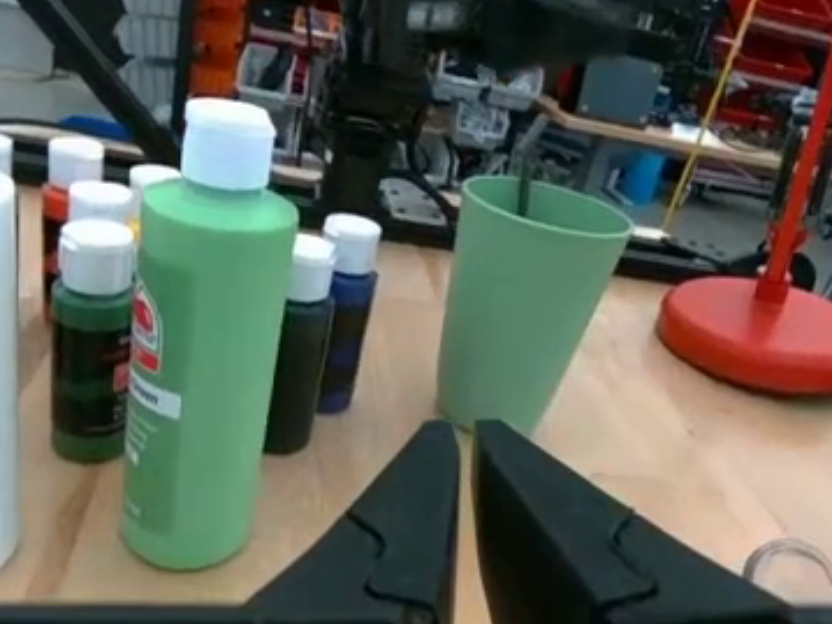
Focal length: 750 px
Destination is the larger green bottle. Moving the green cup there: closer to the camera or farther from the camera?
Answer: Closer.
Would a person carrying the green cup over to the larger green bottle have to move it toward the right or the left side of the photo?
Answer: Left.
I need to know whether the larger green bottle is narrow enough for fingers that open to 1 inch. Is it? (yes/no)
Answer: No.
